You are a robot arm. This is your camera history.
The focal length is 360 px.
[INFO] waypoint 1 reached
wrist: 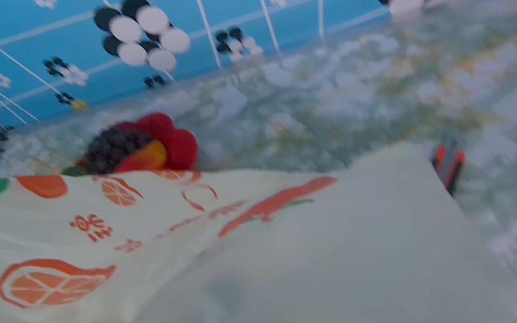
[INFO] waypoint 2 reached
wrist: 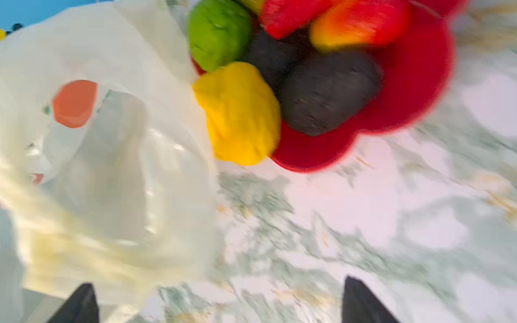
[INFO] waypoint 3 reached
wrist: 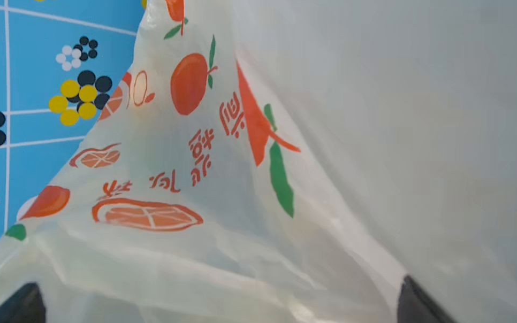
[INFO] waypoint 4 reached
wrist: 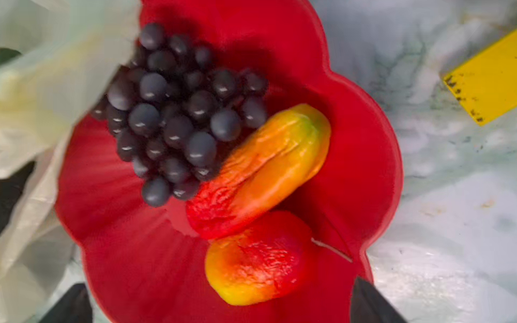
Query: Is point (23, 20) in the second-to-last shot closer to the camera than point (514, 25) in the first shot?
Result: yes
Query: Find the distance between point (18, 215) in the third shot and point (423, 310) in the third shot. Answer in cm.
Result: 66.1 cm
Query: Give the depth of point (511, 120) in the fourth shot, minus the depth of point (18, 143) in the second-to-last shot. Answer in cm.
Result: -32.0 cm
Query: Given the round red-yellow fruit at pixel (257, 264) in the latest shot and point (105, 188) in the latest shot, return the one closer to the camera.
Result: the round red-yellow fruit at pixel (257, 264) in the latest shot
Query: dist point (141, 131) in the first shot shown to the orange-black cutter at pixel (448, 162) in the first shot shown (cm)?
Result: 43.2 cm
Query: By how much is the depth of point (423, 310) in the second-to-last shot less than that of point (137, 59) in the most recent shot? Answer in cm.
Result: 12.6 cm
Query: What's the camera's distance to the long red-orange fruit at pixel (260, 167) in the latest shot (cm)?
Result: 21.7 cm
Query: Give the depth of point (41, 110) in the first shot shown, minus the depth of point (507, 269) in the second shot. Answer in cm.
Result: 49.5 cm
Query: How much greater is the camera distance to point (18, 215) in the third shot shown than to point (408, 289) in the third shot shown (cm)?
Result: 48.2 cm
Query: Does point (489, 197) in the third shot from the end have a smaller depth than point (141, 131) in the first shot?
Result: yes
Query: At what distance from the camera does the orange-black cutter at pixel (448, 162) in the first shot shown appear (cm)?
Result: 47.1 cm
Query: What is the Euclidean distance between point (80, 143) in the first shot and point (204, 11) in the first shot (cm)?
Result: 35.4 cm
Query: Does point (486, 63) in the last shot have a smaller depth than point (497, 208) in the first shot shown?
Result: yes
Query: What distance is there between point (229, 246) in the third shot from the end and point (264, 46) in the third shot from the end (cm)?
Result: 20.3 cm
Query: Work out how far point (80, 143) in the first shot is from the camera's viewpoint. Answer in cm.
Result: 68.9 cm
